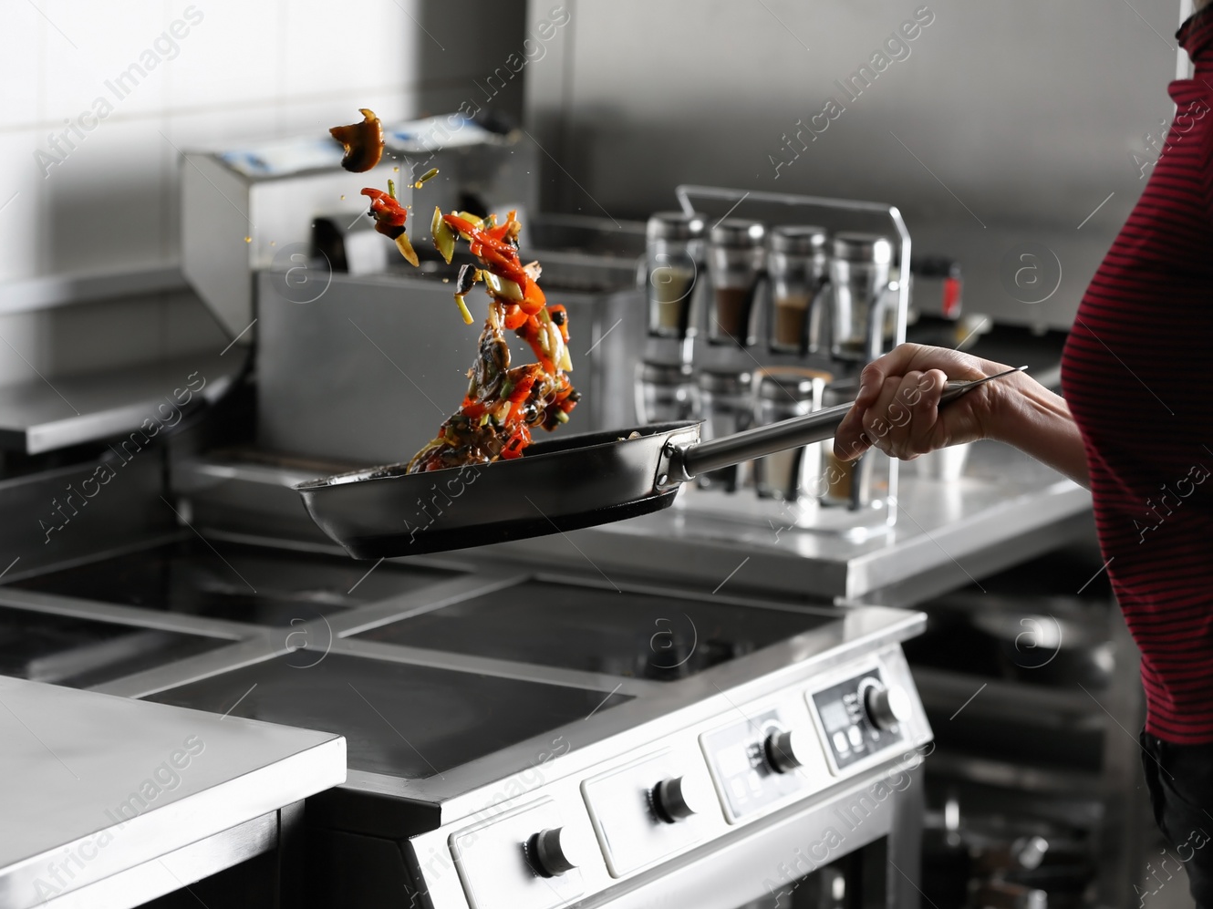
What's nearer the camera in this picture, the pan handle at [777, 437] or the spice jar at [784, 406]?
the pan handle
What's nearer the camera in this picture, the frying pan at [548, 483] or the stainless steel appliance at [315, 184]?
the frying pan
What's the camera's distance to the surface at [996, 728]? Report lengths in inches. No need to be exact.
about 94 inches
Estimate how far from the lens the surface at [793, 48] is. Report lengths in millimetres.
about 2441 millimetres
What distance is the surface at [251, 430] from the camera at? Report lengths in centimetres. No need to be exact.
about 229 centimetres
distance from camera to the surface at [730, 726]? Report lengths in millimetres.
about 1852 millimetres
